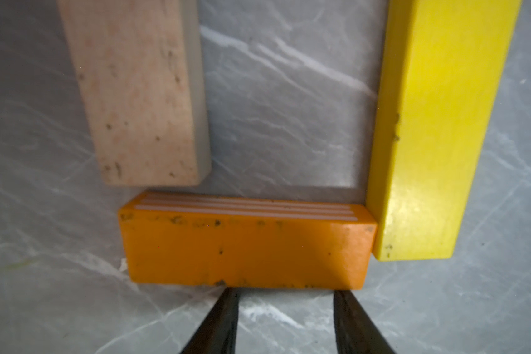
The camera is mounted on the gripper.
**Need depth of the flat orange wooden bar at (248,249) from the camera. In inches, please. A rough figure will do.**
3 inches

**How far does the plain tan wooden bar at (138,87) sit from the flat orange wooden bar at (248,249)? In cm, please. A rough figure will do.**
6 centimetres

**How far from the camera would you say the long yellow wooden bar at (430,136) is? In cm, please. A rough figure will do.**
7 centimetres

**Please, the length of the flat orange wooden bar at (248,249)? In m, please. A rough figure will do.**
0.09 metres

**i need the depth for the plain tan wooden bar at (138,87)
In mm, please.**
56 millimetres

